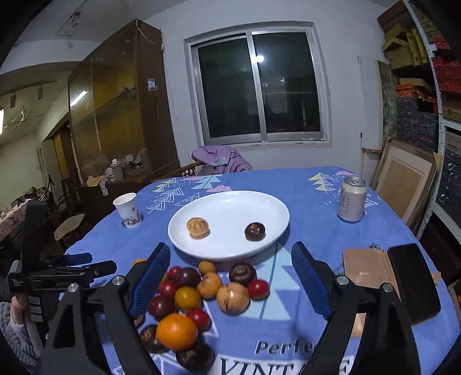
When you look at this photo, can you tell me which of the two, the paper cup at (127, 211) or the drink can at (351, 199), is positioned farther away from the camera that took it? the paper cup
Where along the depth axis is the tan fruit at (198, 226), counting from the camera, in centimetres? roughly 35.1 centimetres
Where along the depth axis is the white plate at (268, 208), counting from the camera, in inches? roughly 16.5 inches
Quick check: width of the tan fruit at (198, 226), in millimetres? roughly 43 millimetres
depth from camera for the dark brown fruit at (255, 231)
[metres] roughly 0.324 metres
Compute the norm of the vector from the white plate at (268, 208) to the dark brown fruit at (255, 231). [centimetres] roughly 11.2 centimetres
